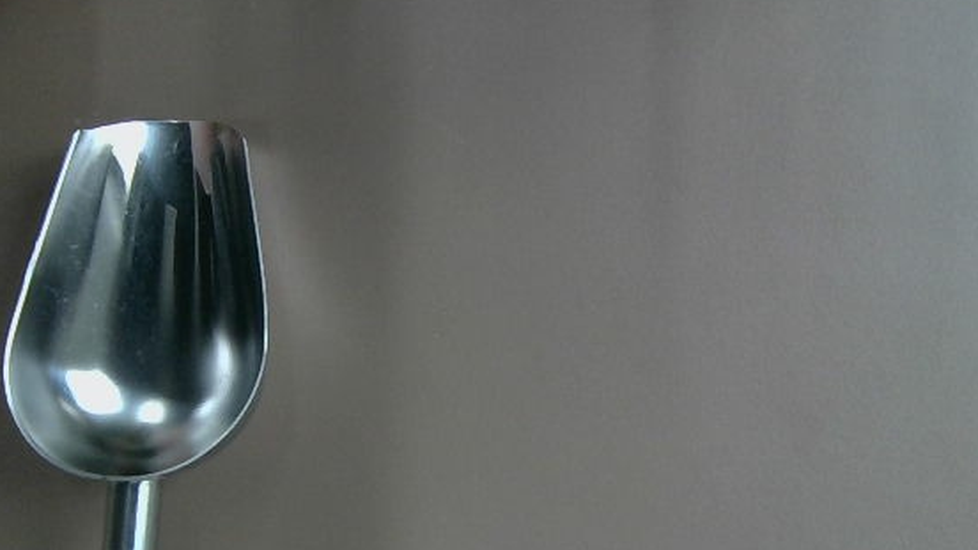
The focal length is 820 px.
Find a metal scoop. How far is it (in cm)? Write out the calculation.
Location: (135, 348)
Edges: (5, 388), (213, 448)
Apparent span = √((213 − 5)² + (448 − 388)²) = 216 px
True span ≈ 7.9 cm
Distance = focal length × true span ÷ apparent span = 820 × 7.9 ÷ 216 = 30.0 cm
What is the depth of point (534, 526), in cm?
35.1
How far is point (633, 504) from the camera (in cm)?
35.2
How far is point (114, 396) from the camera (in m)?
0.319
